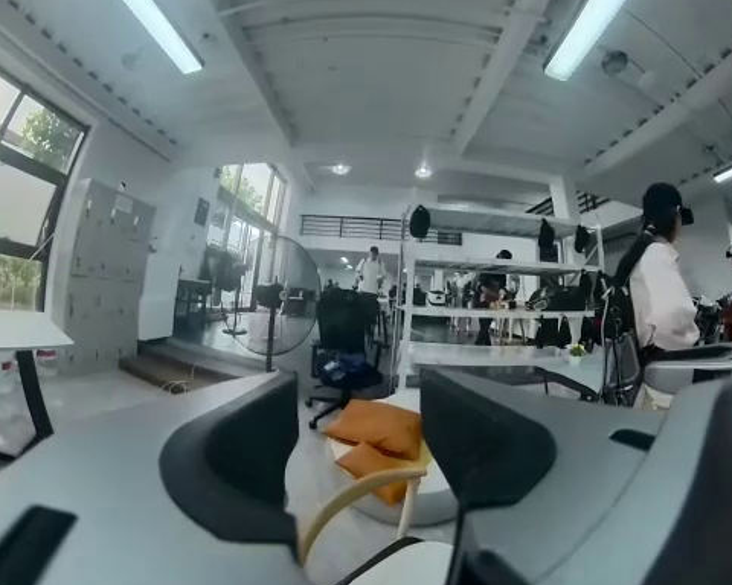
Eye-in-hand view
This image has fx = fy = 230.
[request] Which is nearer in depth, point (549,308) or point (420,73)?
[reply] Should be point (420,73).
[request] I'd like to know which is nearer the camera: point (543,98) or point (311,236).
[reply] That would be point (543,98).
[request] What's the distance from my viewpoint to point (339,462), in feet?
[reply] That's 3.6 feet.
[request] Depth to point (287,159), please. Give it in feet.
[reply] I'd estimate 7.9 feet.
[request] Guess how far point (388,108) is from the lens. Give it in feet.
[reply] The camera is 6.2 feet from point (388,108).
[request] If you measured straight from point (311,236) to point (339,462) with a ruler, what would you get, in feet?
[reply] I get 18.6 feet.
